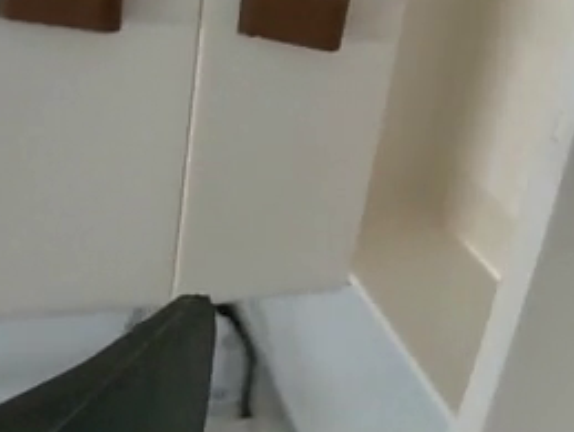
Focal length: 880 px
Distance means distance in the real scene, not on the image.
- d(the spot at <393, 373>, the spot at <236, 140>): 24.3 cm
- d(the spot at <395, 16>, the spot at <382, 87>): 2.7 cm
- d(the spot at <451, 60>, the spot at <537, 27>): 5.2 cm
- shallower of the spot at <395, 16> and the spot at <393, 373>: The spot at <395, 16>
